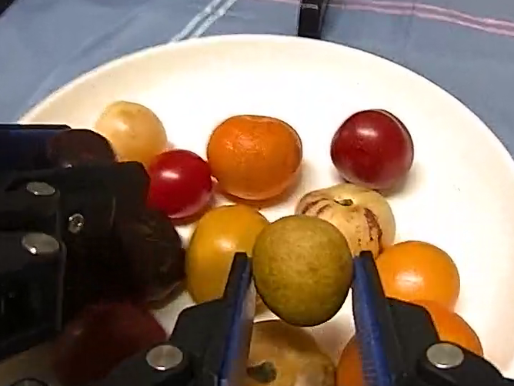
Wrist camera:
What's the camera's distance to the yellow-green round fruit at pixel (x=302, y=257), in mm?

110 mm.

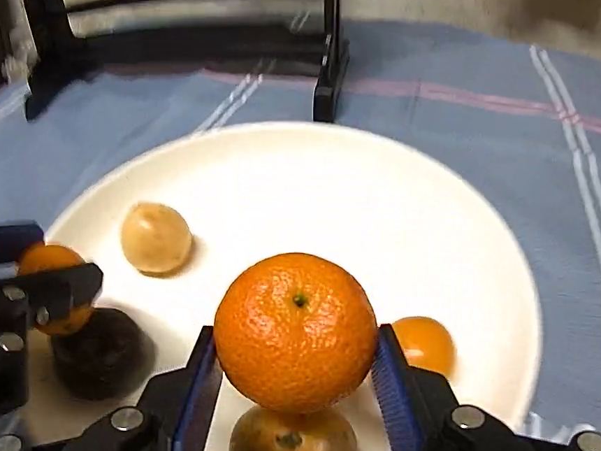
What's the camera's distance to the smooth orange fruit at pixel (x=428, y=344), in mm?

158 mm.

